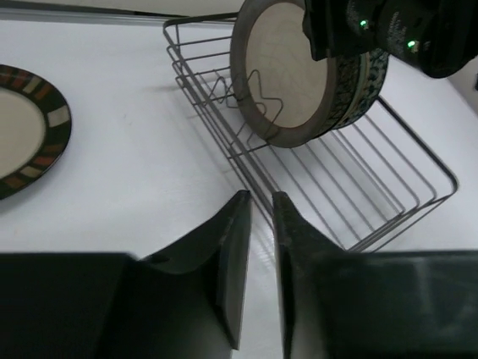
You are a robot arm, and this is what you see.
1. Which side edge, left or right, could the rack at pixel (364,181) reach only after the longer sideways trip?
left
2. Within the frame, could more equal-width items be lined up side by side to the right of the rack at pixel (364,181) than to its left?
no
